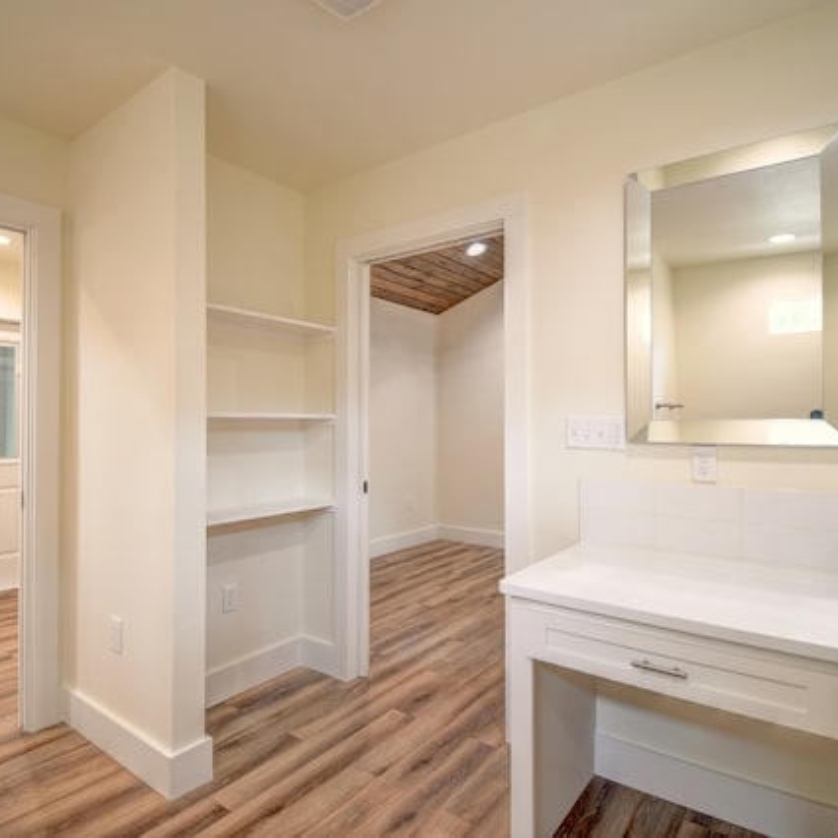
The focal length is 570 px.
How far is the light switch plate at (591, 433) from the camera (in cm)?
202.0
